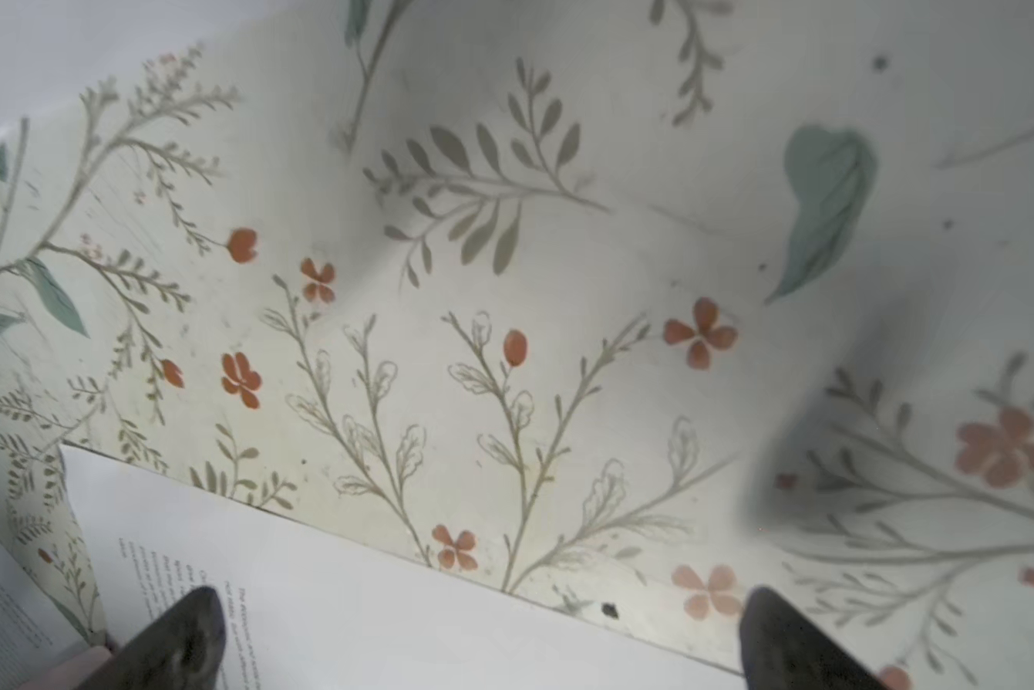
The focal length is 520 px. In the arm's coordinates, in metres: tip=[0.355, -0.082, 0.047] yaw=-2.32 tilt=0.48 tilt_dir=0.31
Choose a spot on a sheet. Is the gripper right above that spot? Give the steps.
Sheet: at (399, 682)
Where the gripper would land: (538, 510)
Offset right in the image ≈ -0.045 m
Offset up in the image ≈ -0.071 m
Image right, in the arm's axes = (cos(yaw), sin(yaw)) = (cos(-2.32), sin(-2.32)) = (-0.681, -0.732)
Image up, in the arm's axes = (-sin(yaw), cos(yaw)) = (0.732, -0.681)
Move = offset right × image right + offset up × image up = -0.045 × (-0.681, -0.732) + (-0.071) × (0.732, -0.681) = (-0.021, 0.081) m
New position = tip + move = (0.355, -0.082) + (-0.021, 0.081) = (0.334, -0.001) m
Distance to move = √((-0.021)² + 0.081²) = 0.084 m
Lined up (within 0.02 m)? 0.084 ≥ 0.02, so no
